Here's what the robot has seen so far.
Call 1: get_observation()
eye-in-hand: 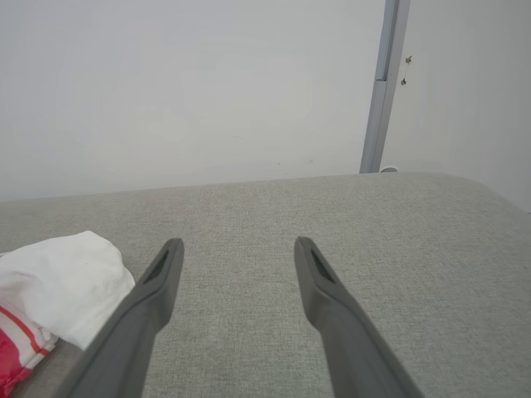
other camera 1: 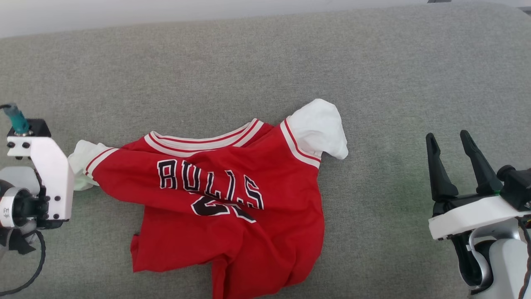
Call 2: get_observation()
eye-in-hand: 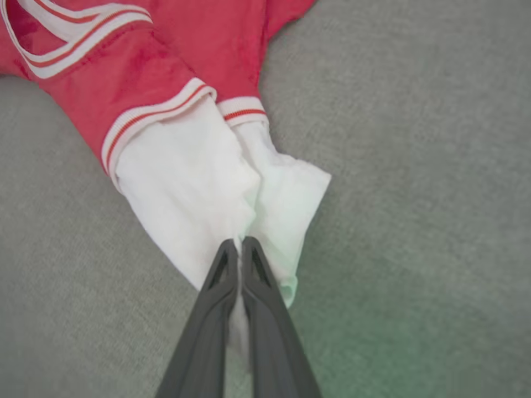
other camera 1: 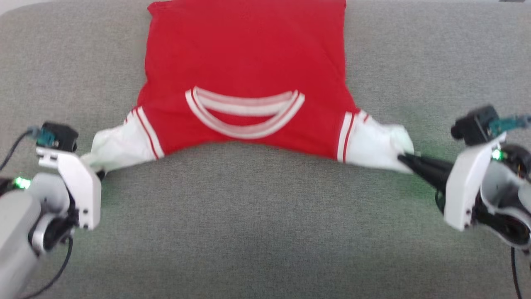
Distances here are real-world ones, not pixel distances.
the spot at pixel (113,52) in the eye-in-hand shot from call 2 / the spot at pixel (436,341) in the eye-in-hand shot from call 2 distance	23.2 cm.
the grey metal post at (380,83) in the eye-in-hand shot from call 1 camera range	54.8 cm.
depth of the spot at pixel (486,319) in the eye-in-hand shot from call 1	21.9 cm.
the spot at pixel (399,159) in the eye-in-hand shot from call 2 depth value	15.8 cm.
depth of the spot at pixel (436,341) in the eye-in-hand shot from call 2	12.9 cm.
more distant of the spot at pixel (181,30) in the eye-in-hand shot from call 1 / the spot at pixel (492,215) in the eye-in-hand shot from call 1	The spot at pixel (181,30) in the eye-in-hand shot from call 1.
